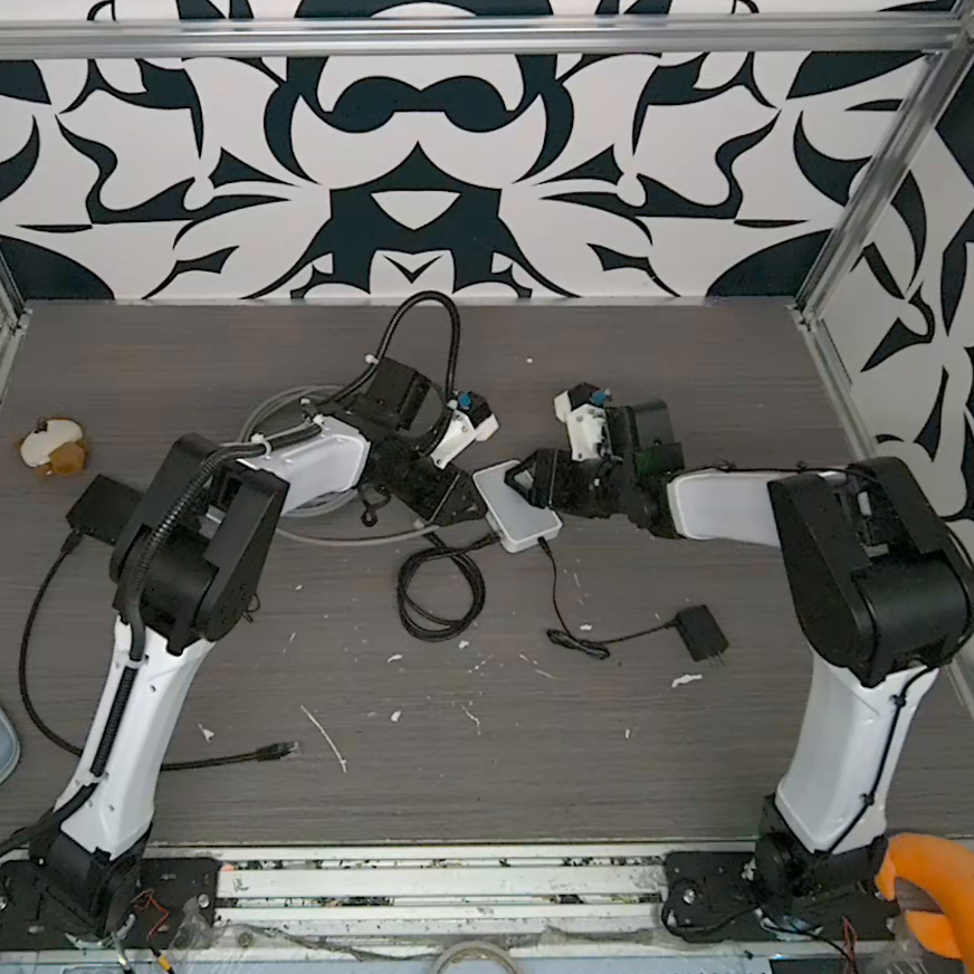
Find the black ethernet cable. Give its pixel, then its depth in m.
(285, 750), 0.834 m
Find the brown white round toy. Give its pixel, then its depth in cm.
(58, 448), 104.0 cm
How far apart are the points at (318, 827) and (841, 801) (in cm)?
44.9
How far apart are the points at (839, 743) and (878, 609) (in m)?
0.122
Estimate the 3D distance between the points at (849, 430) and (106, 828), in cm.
102.8
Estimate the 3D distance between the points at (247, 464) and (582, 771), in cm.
48.7
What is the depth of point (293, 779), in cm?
83.3
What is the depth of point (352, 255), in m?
1.238
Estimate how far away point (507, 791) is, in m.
0.820
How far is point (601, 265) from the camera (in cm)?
125.3
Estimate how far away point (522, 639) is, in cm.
91.7
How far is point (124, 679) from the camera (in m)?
0.610
